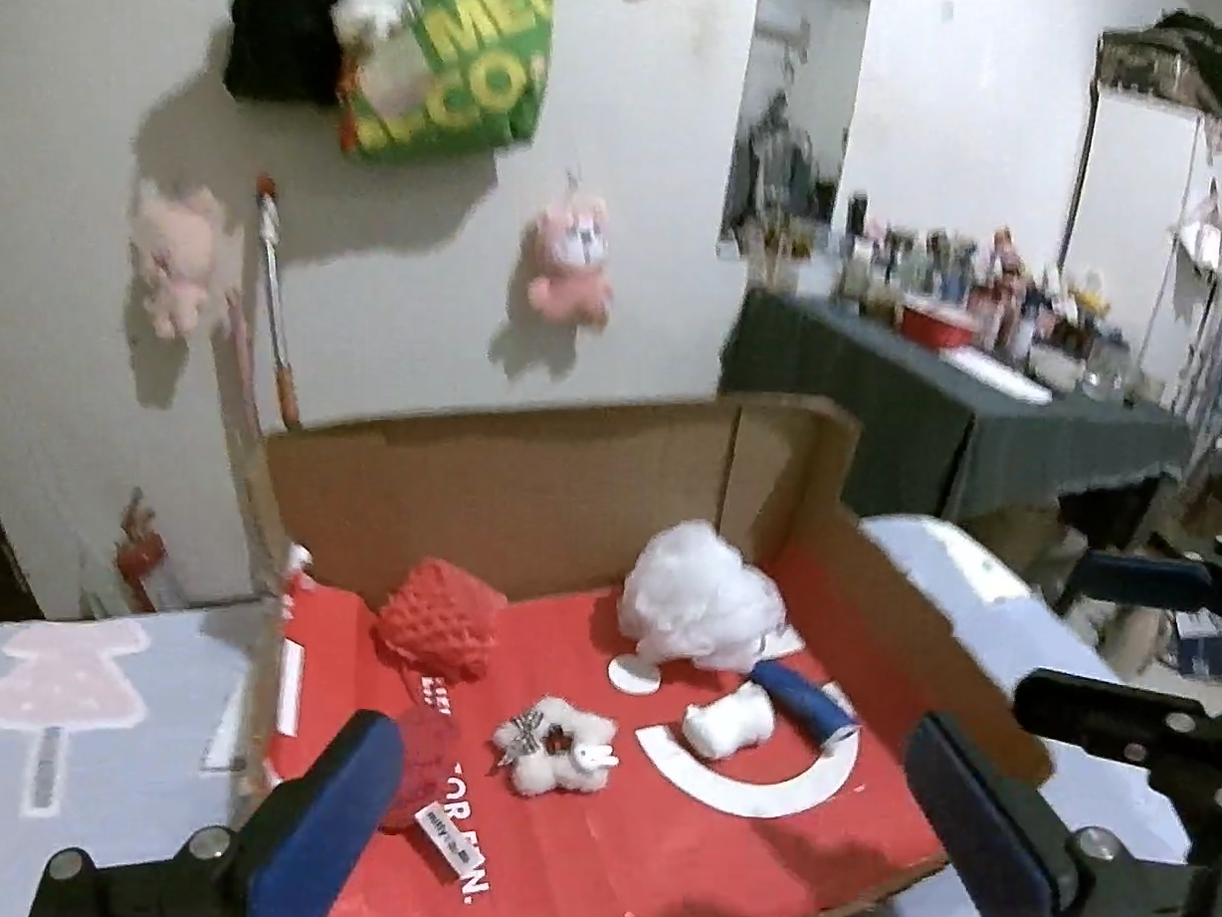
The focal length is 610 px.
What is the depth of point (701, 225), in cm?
114.8
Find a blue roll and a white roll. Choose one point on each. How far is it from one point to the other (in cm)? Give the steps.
Blue roll: pixel (806, 706), depth: about 33.3 cm
White roll: pixel (731, 721), depth: about 31.2 cm
Difference across the image: about 4.6 cm
Depth difference = 33.3 - 31.2 = 2.1 cm
Total distance = sqrt(difference across the image^2 + depth difference^2) = sqrt(4.6^2 + 2.1^2) = 5.1 cm
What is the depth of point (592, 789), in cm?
28.0
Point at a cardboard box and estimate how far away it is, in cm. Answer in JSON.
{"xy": [552, 477], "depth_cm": 35.2}
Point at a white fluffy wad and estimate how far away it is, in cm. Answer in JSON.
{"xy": [702, 601], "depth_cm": 34.1}
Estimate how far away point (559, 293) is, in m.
1.038
